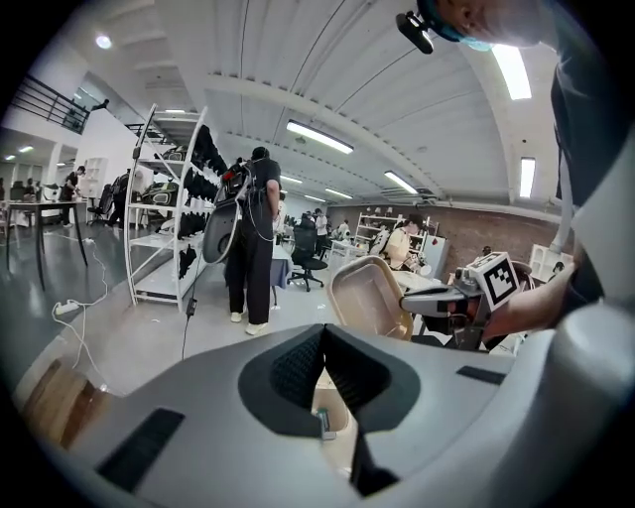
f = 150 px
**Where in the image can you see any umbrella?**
No umbrella in view.

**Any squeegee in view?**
No.

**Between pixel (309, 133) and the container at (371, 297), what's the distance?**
2.69m.

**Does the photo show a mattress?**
No.

